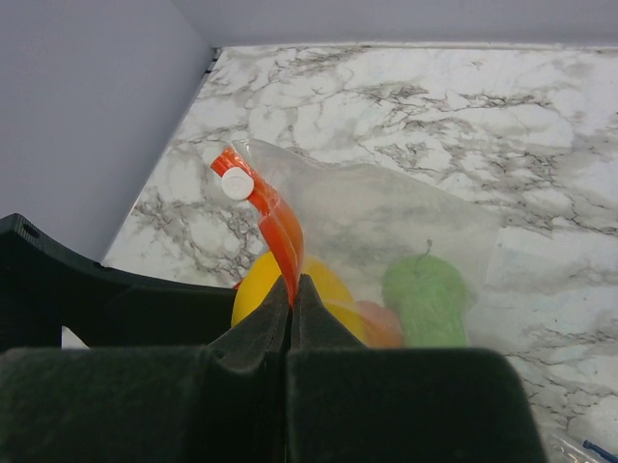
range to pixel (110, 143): 26.3 in
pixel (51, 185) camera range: 24.0 in
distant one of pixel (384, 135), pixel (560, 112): Pixel (384, 135)
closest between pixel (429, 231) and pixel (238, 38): Pixel (429, 231)
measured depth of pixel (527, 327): 13.8 in
